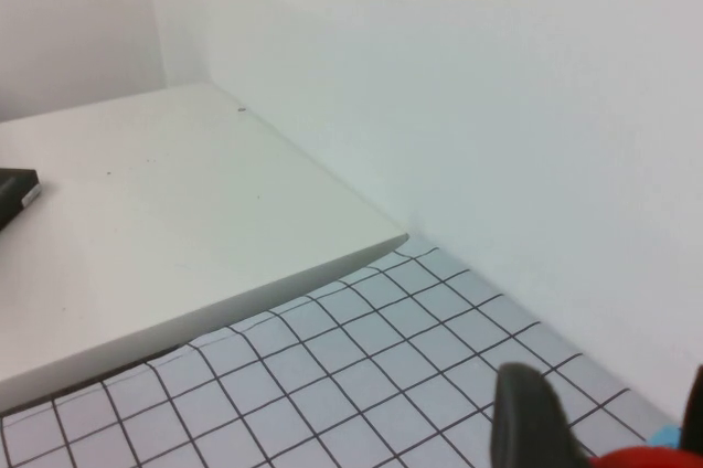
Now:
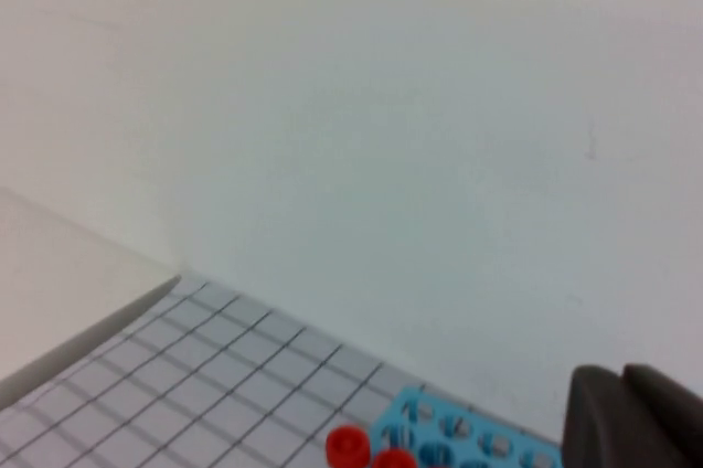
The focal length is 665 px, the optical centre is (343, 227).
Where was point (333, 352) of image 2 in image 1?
[567, 360]
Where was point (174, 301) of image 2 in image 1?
[401, 260]
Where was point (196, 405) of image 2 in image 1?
[406, 375]
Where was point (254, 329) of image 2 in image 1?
[481, 310]
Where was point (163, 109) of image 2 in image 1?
[434, 51]
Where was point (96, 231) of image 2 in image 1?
[336, 173]
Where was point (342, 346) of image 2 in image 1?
[581, 354]
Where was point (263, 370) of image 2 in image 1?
[483, 357]
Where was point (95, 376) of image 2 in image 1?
[311, 317]
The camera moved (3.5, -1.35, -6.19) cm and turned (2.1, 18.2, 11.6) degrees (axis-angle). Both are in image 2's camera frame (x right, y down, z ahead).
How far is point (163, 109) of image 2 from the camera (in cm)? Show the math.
Match in image 1: (434, 51)
Lens distortion: small
With the camera's turn undone = (434, 51) rotated by (-2.1, -18.2, -11.6) degrees = (187, 81)
Parallax in y = 81 - 109 = -28 px
Pixels from centre = 81 - 227 = -146 px
Depth = (focal length * move down - pixels from centre * move ahead) / parallax = (665 * (-1.35) - (-146) * (-6.19)) / (-28) = (-897.75 - 903.74) / (-28) = -1801.49 / (-28) = 64.3 cm
